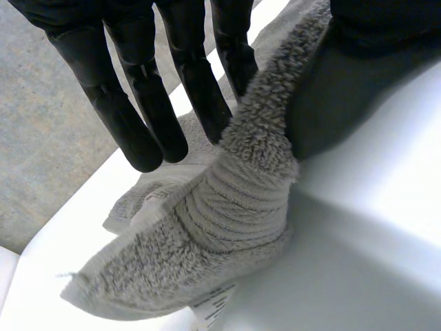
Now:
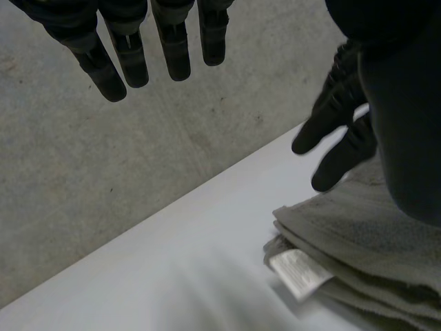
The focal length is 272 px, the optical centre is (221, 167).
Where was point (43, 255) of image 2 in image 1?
[55, 181]
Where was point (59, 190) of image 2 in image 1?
[45, 119]
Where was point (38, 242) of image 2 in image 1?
[46, 170]
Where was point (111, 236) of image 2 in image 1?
[110, 151]
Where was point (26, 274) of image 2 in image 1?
[48, 199]
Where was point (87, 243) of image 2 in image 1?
[90, 162]
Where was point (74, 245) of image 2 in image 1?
[79, 167]
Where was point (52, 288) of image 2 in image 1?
[74, 202]
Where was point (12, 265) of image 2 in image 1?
[32, 194]
